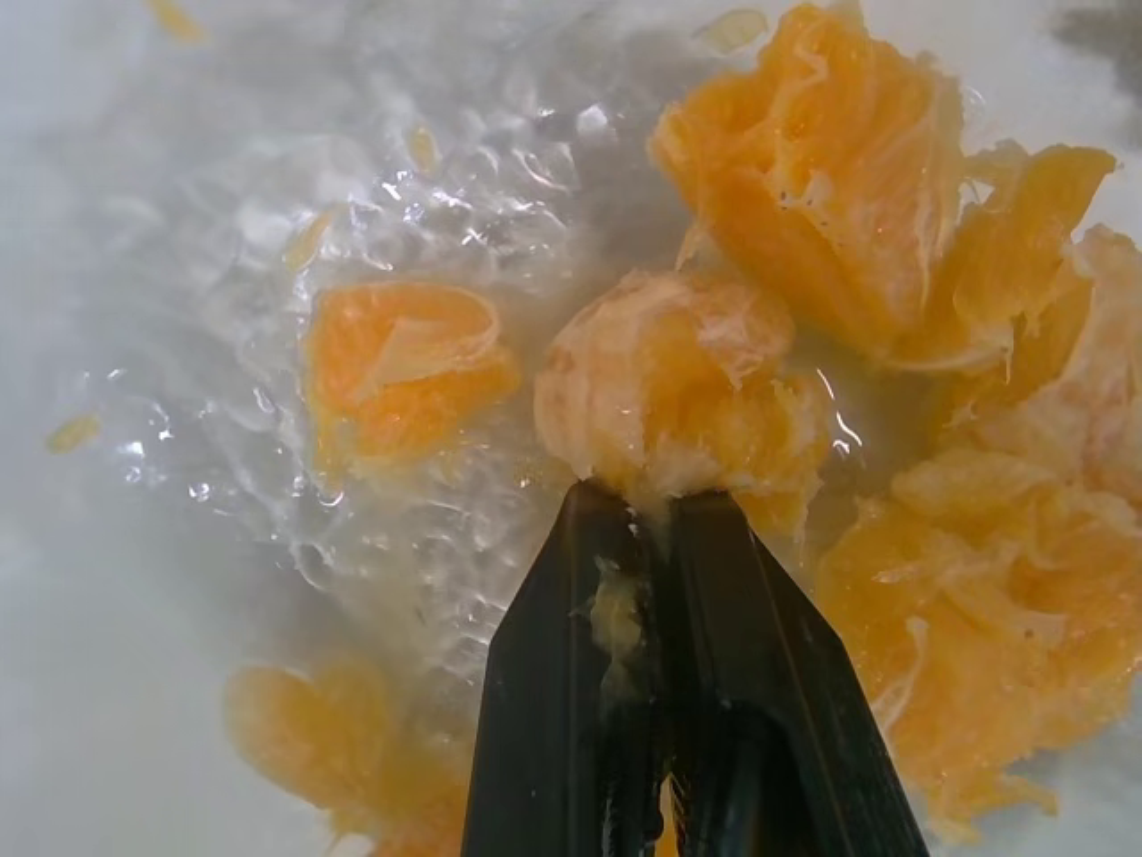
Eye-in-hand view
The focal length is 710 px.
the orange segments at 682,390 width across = 3.9cm.
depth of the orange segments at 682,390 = 8.2cm.
